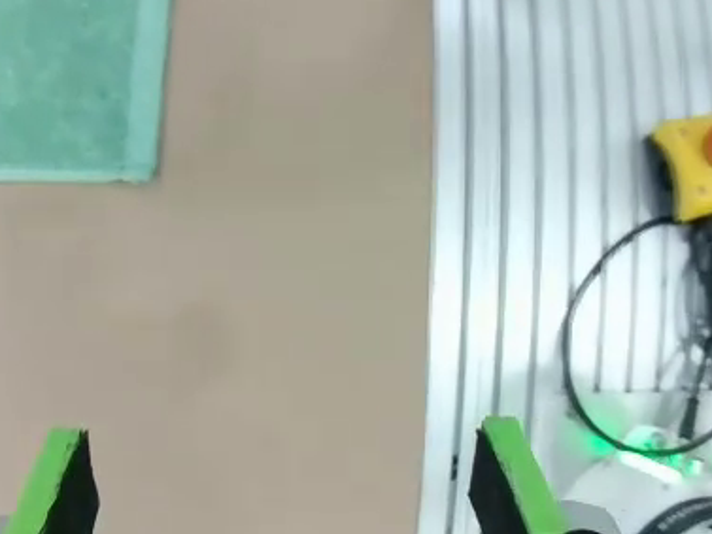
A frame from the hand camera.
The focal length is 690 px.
please estimate depth for the spot at 633,489
Answer:
47.8 centimetres.
How far is it from the spot at 633,489 over to the spot at 148,408?
Answer:
35.9 centimetres.
Is the spot at 65,323 more than 20 centimetres from where the picture was taken?
Answer:
Yep.
What's the camera's distance to the spot at 325,270?
Answer:
39.8 centimetres.
Is the spot at 238,525 at less than 70 centimetres from the camera?
Answer:
Yep.
depth check: the spot at 148,408 beyond the spot at 450,127?
Answer:
Nope.
